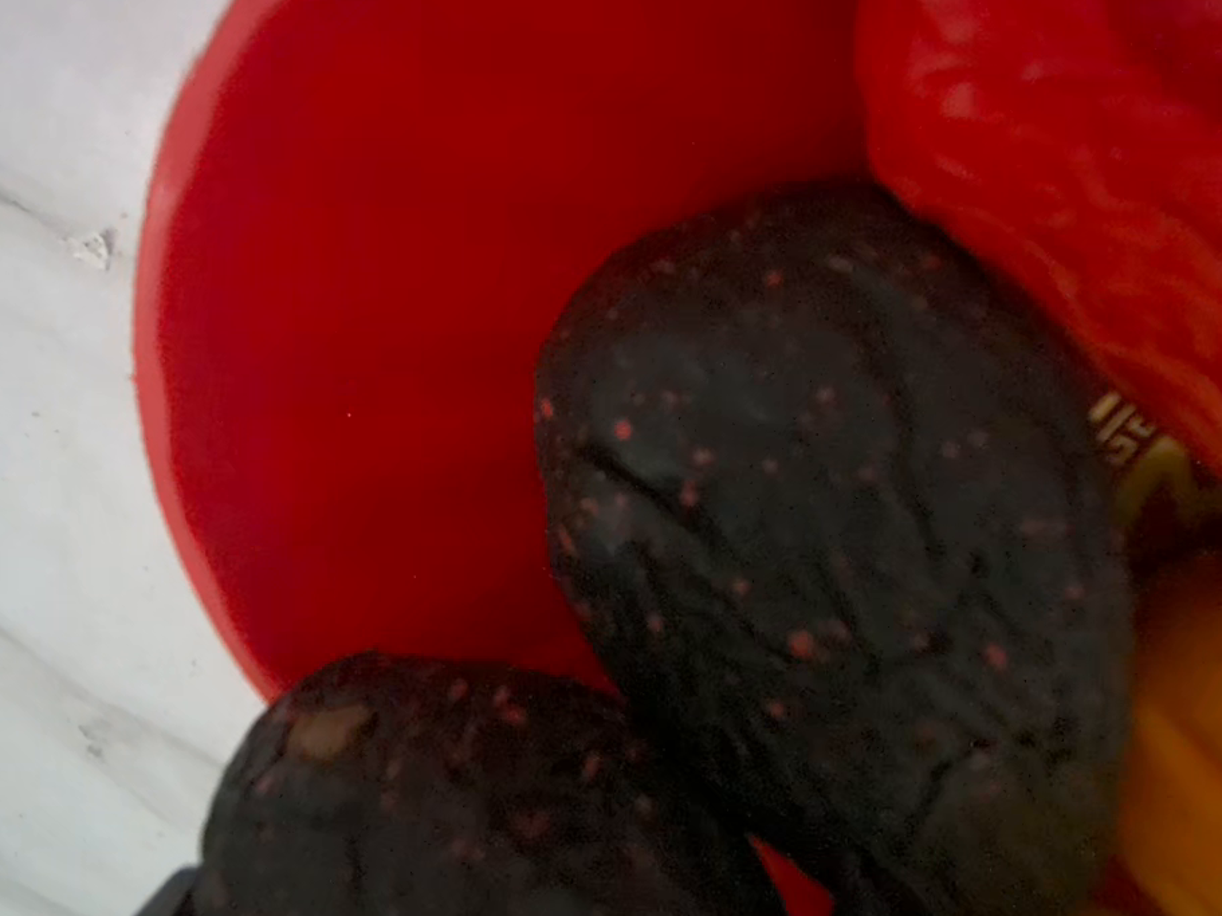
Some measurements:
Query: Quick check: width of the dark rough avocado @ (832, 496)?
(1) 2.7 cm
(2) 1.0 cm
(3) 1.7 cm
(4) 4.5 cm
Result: (4) 4.5 cm
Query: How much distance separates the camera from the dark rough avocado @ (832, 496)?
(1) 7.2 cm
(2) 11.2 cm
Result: (1) 7.2 cm
